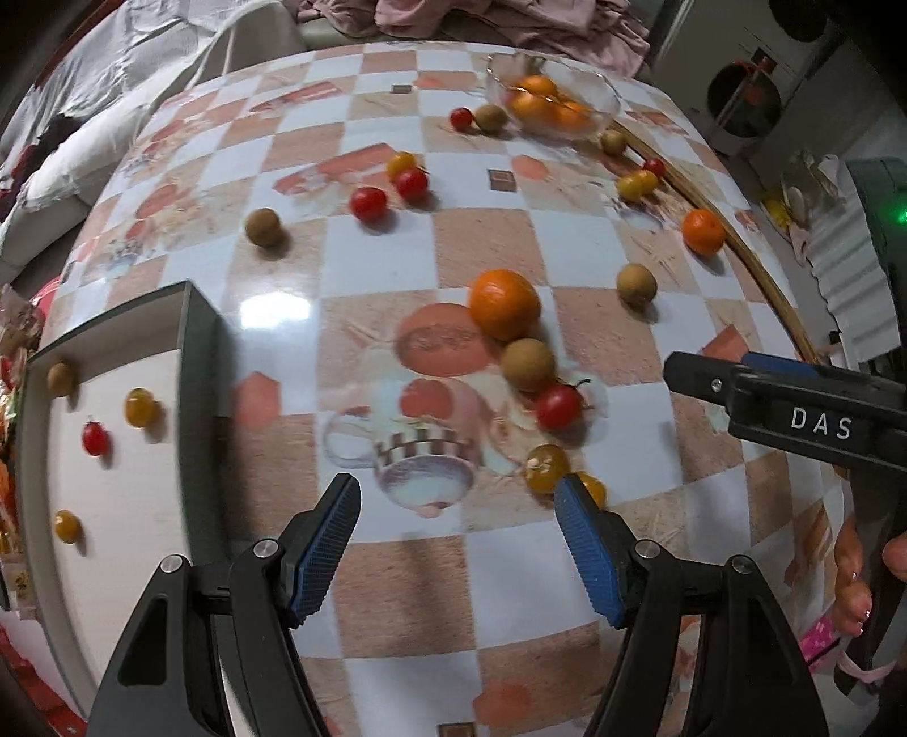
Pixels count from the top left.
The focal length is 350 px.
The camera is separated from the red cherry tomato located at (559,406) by 15.4 centimeters.
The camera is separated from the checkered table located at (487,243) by 19.9 centimeters.
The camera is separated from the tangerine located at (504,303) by 15.3 centimeters.
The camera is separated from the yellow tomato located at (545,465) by 14.6 centimeters.
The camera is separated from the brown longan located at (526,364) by 15.5 centimeters.
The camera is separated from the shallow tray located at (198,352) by 14.3 centimeters.
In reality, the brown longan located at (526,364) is 2.5 centimeters wide.
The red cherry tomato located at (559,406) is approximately 2.4 centimeters in width.
